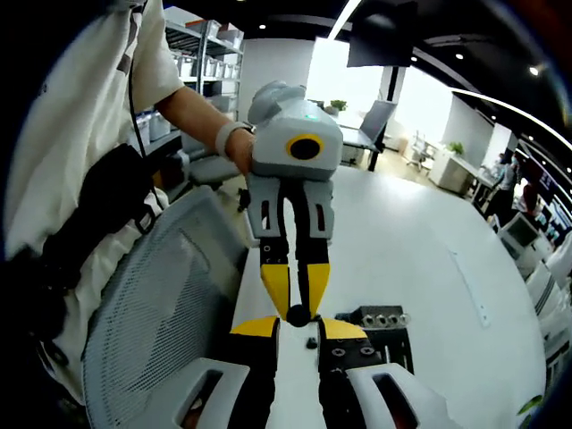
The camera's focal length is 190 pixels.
which is nearer, pixel (x=201, y=332) or pixel (x=167, y=141)
Answer: The closer one is pixel (x=201, y=332).
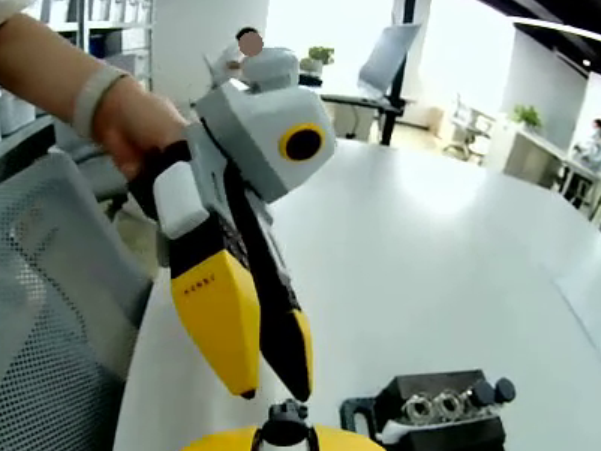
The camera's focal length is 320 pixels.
which is nearer, pixel (x=408, y=183) or pixel (x=270, y=17)
Answer: The closer one is pixel (x=408, y=183).
